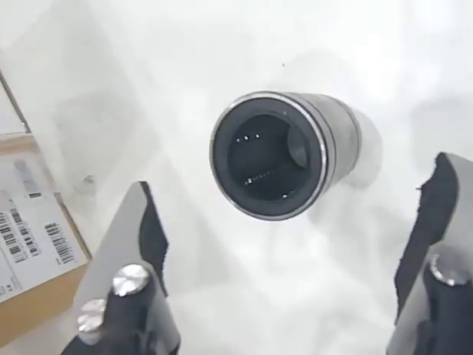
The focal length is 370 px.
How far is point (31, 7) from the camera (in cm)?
27.0
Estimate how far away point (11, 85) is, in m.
0.29
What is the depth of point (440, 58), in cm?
17.4
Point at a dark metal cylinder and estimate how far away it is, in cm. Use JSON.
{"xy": [281, 150], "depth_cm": 18.5}
